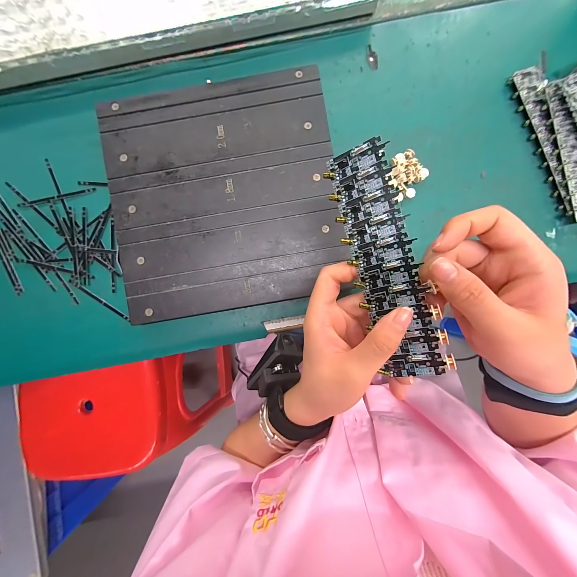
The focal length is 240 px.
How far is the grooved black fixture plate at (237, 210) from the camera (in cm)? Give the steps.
Opposite edges: (109, 190), (333, 153)
Physical size ≈ 23.3 cm
Apparent size = √((333 − 109)² + (190 − 153)²) = 227 px
Depth = focal length × physical size / apparent size = 240 × 23.3 / 227 = 24.6 cm
